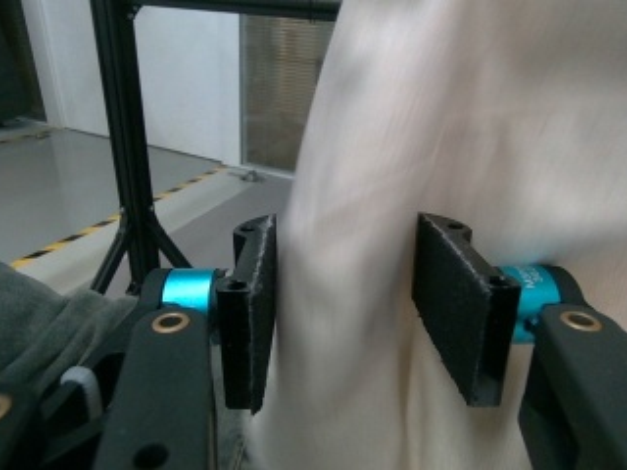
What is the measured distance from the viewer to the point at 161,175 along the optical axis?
312.6cm

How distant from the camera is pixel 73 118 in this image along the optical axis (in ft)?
13.190

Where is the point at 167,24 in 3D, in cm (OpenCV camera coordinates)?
(-110.7, -159.8, 318.5)

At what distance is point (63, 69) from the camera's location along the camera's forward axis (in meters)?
3.831

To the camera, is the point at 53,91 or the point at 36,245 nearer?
the point at 36,245

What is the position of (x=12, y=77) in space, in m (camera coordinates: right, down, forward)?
(-2.666, -1.399, 3.680)

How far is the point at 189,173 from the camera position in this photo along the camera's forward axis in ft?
10.586

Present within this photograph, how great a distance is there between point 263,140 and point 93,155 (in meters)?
1.539

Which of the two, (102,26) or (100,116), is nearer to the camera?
(102,26)

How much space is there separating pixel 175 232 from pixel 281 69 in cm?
145.2

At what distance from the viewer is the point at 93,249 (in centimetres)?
224.7

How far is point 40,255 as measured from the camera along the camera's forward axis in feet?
7.089

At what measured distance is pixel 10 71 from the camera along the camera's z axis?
11.992ft

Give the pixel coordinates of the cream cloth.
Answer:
[524,118]

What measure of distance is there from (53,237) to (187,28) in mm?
1828

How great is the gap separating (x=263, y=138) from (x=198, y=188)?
687mm

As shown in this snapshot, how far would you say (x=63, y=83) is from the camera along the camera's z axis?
3.890 m

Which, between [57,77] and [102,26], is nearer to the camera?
[102,26]
